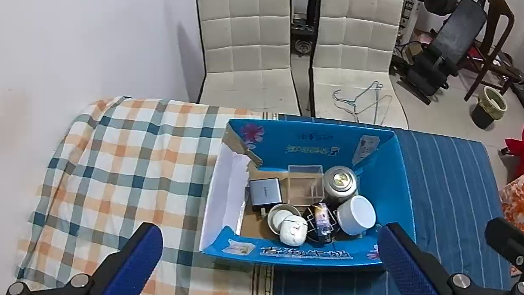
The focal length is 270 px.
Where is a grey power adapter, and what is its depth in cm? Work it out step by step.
Position in the image: (265, 191)
Opposite edges: (263, 179), (268, 210)
Apparent size = sqrt((268 - 263)^2 + (210 - 179)^2) = 31 px
Real size ≈ 6.0 cm
Distance = focal length * real size / apparent size = 270 * 6.0 / 31 = 52.3 cm
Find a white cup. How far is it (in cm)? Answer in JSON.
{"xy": [356, 215], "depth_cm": 43.0}
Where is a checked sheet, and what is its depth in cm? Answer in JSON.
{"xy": [116, 164], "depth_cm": 54.8}
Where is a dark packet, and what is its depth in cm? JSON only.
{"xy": [321, 219], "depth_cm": 45.6}
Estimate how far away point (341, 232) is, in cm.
46.9
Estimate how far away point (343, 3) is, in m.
0.953
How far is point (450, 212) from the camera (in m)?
0.494
